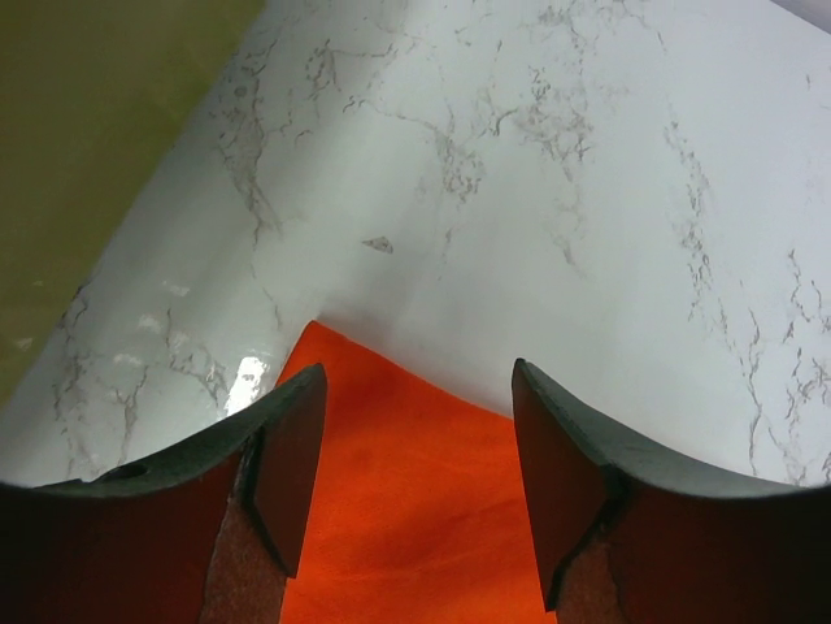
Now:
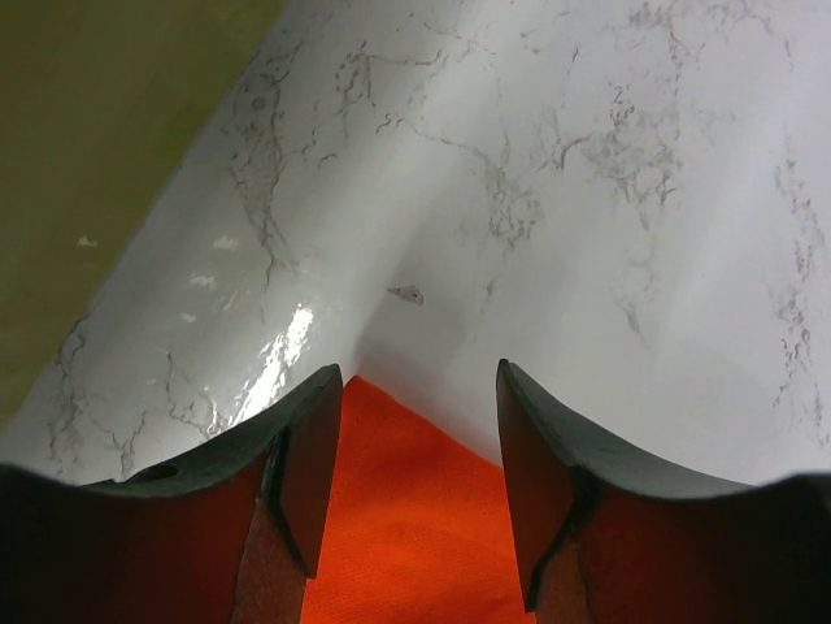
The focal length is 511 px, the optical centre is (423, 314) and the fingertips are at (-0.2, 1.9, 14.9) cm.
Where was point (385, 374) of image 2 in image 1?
[362, 315]
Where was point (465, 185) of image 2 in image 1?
[420, 151]
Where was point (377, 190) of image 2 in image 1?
[346, 159]
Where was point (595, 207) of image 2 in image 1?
[527, 164]
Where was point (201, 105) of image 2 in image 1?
[190, 94]
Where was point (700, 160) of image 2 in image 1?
[606, 124]
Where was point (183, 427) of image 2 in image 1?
[183, 377]
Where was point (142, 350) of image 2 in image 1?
[142, 310]
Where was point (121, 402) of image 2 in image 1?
[124, 359]
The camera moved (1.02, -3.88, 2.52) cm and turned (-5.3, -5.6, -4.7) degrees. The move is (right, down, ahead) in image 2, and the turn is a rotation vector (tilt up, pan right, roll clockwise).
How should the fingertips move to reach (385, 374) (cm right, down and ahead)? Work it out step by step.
In image 1: (362, 315)
Lens distortion: small
Corrected for the turn = (362, 315) rotated by (5.3, 5.6, 4.7) degrees = (414, 265)
Disparity in y = 265 - 374 = -109 px
Pixels from centre = 265 - 314 = -49 px
Depth = (focal length * move down - pixels from centre * move ahead) / disparity = (511 * (-3.88) - (-49) * 2.52) / (-109) = (-1982.68 - (-123.48)) / (-109) = -1859.2 / (-109) = 17.1 cm
Right of the camera = (x - centre x) * depth / focal length = (385 - 423) * 17.1 / 511 = -1.3 cm
Down from the camera = (y - centre y) * depth / focal length = (374 - 314) * 17.1 / 511 = 2.0 cm
From the fingertips = (right, down, depth) - fingertips = (-1.3, 2.0, 17.1) - (-0.2, 1.9, 14.9) = (-1.1, 0.1, 2.2) cm
Between the fingers? maybe
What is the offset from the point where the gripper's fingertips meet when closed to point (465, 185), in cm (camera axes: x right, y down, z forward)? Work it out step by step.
In image 1: (420, 151)
Lens distortion: small
Corrected for the turn = (420, 151) rotated by (5.3, 5.6, 4.7) degrees = (487, 99)
Disparity in y = 99 - 185 = -86 px
Pixels from centre = 99 - 314 = -215 px
Depth = (focal length * move down - pixels from centre * move ahead) / disparity = (511 * (-3.88) - (-215) * 2.52) / (-86) = (-1982.68 - (-541.8)) / (-86) = -1440.88 / (-86) = 16.8 cm
Right of the camera = (x - centre x) * depth / focal length = (465 - 423) * 16.8 / 511 = 1.4 cm
Down from the camera = (y - centre y) * depth / focal length = (185 - 314) * 16.8 / 511 = -4.2 cm
From the fingertips = (right, down, depth) - fingertips = (1.4, -4.2, 16.8) - (-0.2, 1.9, 14.9) = (1.6, -6.1, 1.9) cm
Between the fingers? no
